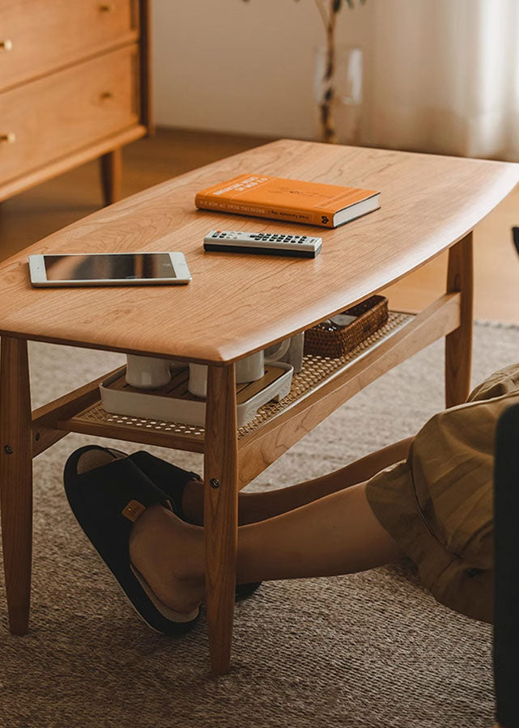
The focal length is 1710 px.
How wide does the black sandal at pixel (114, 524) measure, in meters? Approx. 0.115 m
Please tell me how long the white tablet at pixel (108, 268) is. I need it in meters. Approx. 0.207 m
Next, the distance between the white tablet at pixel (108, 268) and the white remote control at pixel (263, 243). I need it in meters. Approx. 0.221 m
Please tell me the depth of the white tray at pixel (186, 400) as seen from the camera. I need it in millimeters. Approx. 2212 mm
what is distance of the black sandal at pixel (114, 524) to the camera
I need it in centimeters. Approx. 226.1 cm
